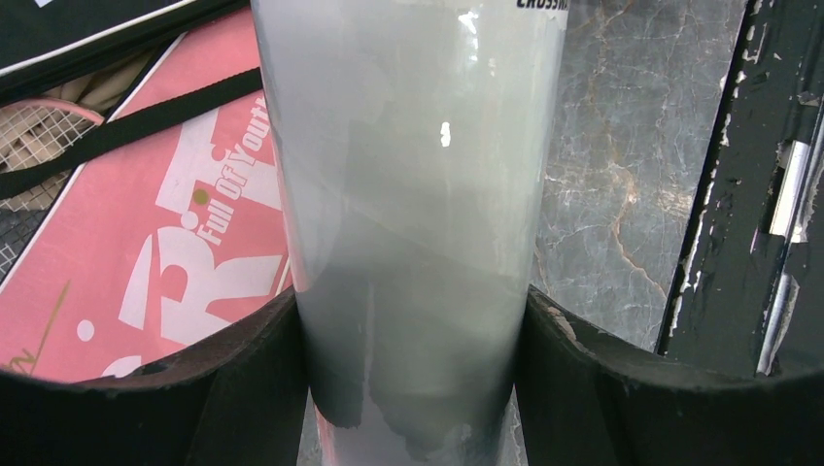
**Question:** lateral delta fingertips to the pink cover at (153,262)
Give it in meters.
**Answer:** left by 0.189

**Question:** Depth estimate for the tube, please. Give it in meters. Number only.
**Answer:** 0.069

**Question:** Suppose you drive the end effector forward by 0.2 m. Would you still come up short of the pink cover? Answer yes or no.
**Answer:** no

